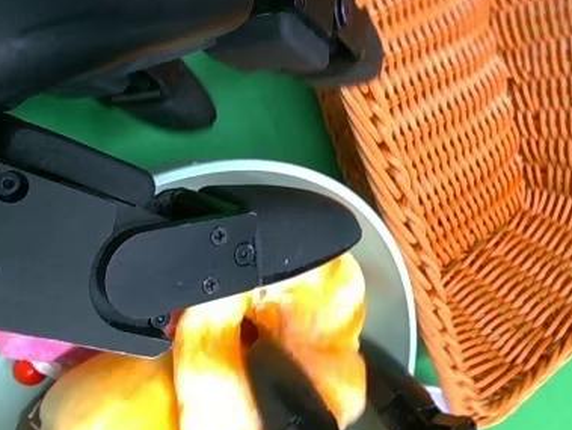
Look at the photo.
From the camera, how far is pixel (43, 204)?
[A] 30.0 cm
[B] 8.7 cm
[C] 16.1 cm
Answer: B
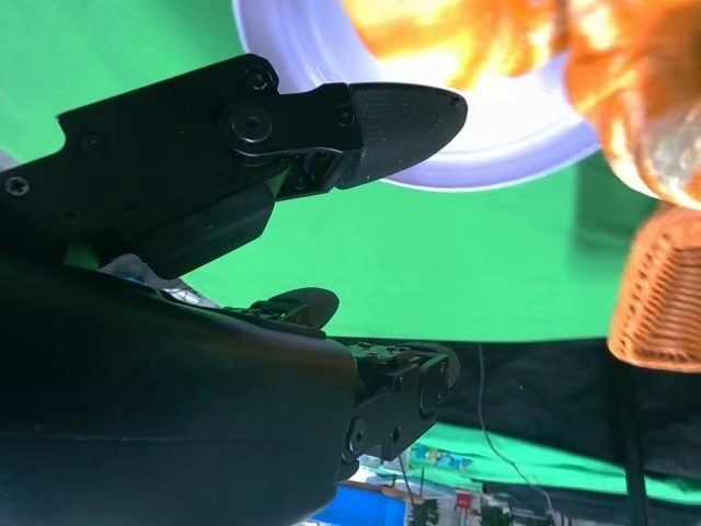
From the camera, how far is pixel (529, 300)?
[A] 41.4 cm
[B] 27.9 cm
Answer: A
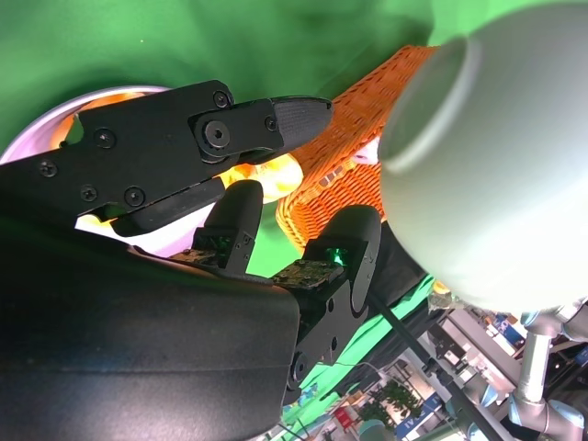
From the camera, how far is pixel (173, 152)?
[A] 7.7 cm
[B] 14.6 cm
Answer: A
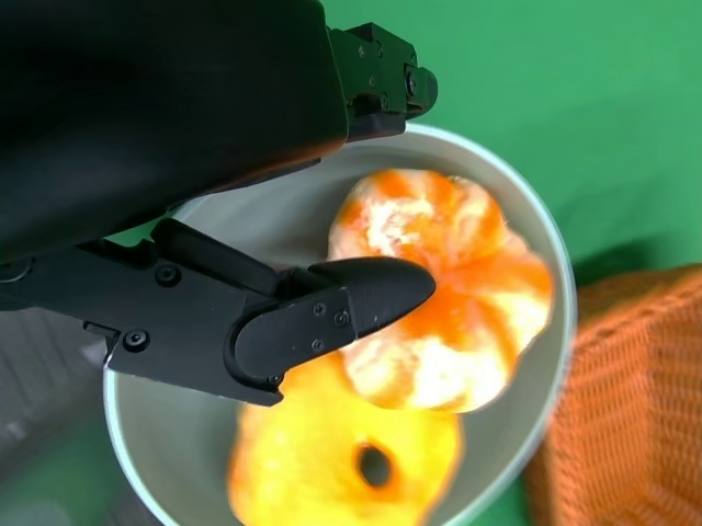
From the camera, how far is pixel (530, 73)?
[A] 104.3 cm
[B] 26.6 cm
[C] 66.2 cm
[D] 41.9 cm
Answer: B
